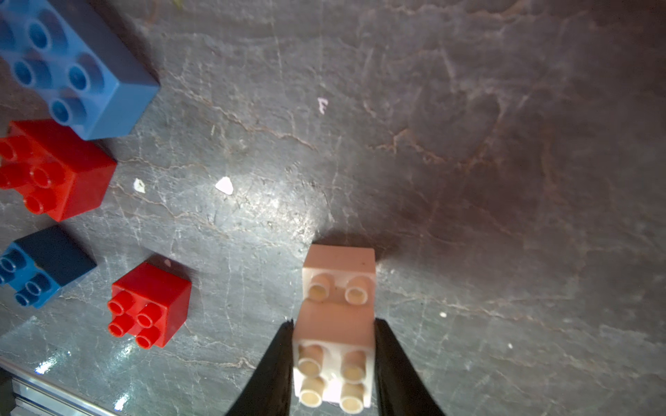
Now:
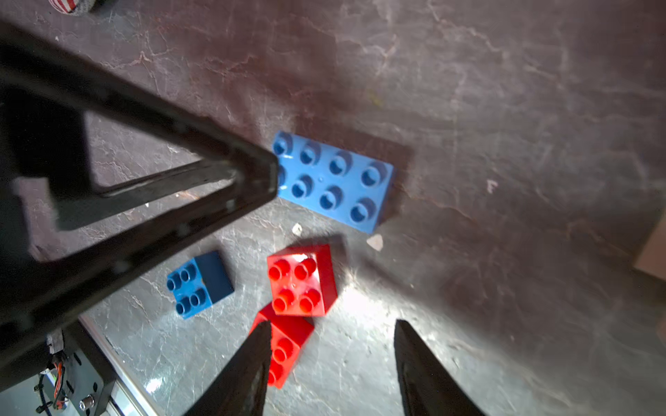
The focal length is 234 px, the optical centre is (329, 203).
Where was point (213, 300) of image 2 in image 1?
[61, 281]
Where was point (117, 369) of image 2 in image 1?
[8, 369]
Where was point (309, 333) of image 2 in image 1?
[186, 290]
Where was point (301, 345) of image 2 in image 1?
[170, 305]
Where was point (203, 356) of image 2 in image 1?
[93, 333]
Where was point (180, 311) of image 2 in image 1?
[23, 303]
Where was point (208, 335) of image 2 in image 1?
[89, 314]
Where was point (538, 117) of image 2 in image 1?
[356, 12]
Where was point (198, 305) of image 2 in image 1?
[42, 292]
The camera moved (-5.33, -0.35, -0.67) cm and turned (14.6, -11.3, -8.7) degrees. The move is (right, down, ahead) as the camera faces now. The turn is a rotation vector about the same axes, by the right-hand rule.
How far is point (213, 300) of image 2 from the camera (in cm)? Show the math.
In image 1: (61, 281)
Lens distortion: small, but non-square pixels can throw off triangulation
Depth by eye ≈ 15.2 cm
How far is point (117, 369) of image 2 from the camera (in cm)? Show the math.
In image 1: (8, 369)
Lens distortion: small, but non-square pixels can throw off triangulation
Depth by eye ≈ 23.0 cm
